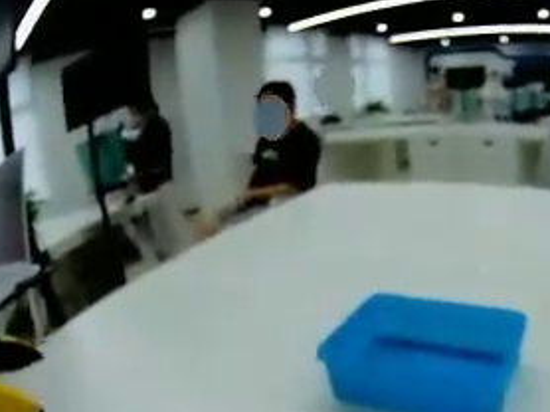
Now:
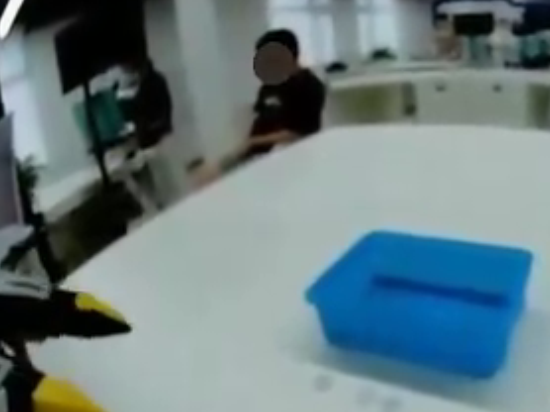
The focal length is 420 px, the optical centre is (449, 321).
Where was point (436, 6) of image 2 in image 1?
[428, 59]
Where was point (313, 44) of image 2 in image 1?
[309, 96]
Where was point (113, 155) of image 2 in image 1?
[114, 198]
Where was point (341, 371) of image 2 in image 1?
out of view
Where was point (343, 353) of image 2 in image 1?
[351, 408]
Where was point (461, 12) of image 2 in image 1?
[453, 66]
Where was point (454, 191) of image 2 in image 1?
[450, 251]
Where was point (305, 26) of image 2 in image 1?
[302, 78]
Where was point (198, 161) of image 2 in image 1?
[196, 209]
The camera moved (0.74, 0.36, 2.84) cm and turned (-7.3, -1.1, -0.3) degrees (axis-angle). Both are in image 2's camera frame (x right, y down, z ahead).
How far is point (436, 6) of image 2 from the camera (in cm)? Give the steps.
Match in image 1: (428, 59)
Lens distortion: too large to triangulate
Depth: about 457.7 cm
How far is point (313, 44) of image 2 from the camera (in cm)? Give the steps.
Match in image 1: (309, 96)
Lens distortion: too large to triangulate
Depth: about 433.1 cm
